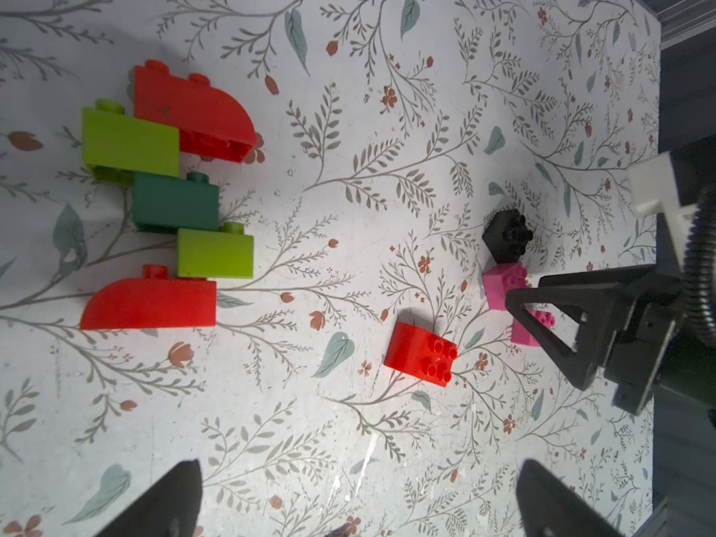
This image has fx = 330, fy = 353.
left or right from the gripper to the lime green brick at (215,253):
Left
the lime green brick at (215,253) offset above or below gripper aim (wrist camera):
Up 36 mm
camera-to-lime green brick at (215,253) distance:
145 mm
